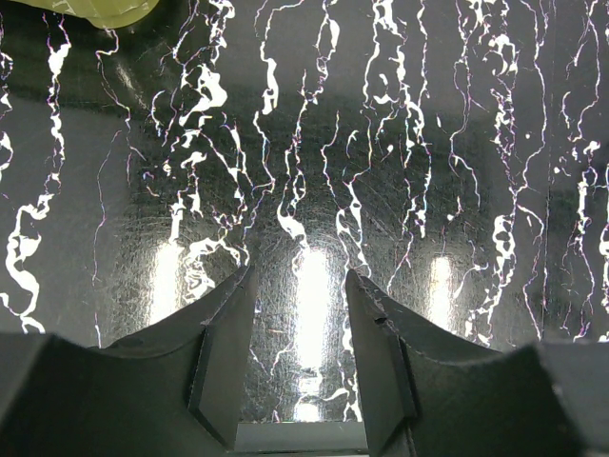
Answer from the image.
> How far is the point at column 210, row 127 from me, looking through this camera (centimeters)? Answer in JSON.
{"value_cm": 32.6}
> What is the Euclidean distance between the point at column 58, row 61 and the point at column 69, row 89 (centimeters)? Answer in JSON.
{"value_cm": 2.5}
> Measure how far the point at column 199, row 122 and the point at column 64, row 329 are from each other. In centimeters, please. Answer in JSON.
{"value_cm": 20.5}
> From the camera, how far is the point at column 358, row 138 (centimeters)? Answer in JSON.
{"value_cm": 35.1}
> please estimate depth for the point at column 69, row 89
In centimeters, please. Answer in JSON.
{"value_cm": 30.6}
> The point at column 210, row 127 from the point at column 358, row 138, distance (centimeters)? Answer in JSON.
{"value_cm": 13.6}
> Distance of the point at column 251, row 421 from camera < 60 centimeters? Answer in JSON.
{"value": true}
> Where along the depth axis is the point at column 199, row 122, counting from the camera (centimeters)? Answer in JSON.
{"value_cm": 32.5}
